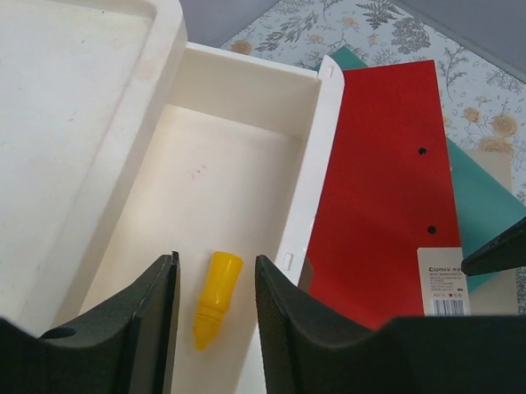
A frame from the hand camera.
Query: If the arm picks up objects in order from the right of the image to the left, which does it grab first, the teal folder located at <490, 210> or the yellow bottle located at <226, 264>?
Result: the teal folder
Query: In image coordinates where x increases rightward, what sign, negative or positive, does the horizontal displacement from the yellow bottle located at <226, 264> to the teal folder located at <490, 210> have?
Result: positive
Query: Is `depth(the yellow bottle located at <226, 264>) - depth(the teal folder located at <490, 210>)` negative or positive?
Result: negative
